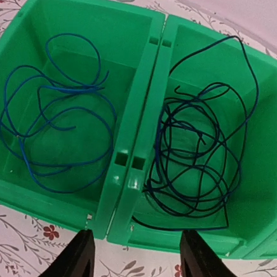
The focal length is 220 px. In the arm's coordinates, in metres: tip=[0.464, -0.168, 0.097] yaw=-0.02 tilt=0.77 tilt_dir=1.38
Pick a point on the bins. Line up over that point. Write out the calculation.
Bins: pixel (133, 127)
Where the gripper would land: (127, 228)
Offset right in the picture ≈ 0.000 m
Offset up in the picture ≈ 0.061 m
Picture right, in the arm's axes = (cos(yaw), sin(yaw)) = (cos(-0.02), sin(-0.02)) = (1.000, -0.020)
Picture up, in the arm's axes = (-sin(yaw), cos(yaw)) = (0.020, 1.000)
Move = offset right × picture right + offset up × picture up = 0.000 × (1.000, -0.020) + 0.061 × (0.020, 1.000) = (0.001, 0.061) m
New position = tip + move = (0.464, -0.168) + (0.001, 0.061) = (0.465, -0.107) m
Distance to move = √(0.001² + 0.061²) = 0.061 m
Lined up before moving (within 0.02 m)? 0.061 ≥ 0.02, so no
